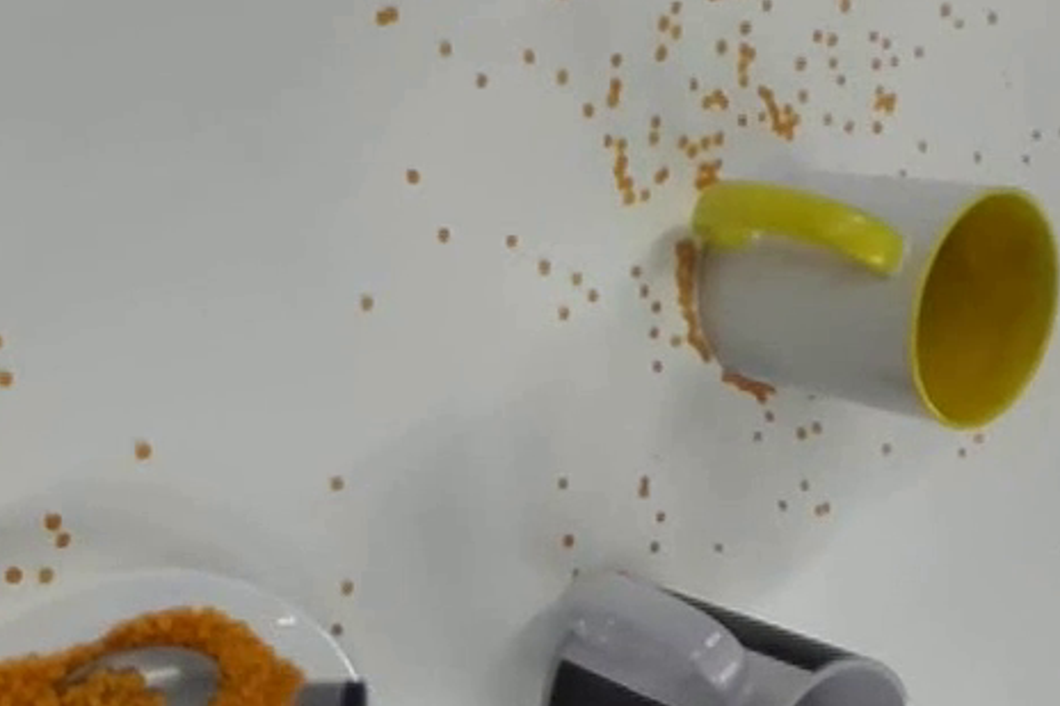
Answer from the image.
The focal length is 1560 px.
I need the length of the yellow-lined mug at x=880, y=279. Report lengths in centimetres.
Probably 12.4 centimetres.
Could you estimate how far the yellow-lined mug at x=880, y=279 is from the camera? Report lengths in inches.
Roughly 19.8 inches.
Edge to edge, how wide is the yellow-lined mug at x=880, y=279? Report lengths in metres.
Probably around 0.074 metres.
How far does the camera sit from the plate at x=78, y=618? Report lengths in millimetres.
It's 431 millimetres away.
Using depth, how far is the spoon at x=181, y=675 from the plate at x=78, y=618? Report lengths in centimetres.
roughly 3.8 centimetres
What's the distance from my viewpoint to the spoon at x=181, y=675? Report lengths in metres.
It's 0.454 metres away.
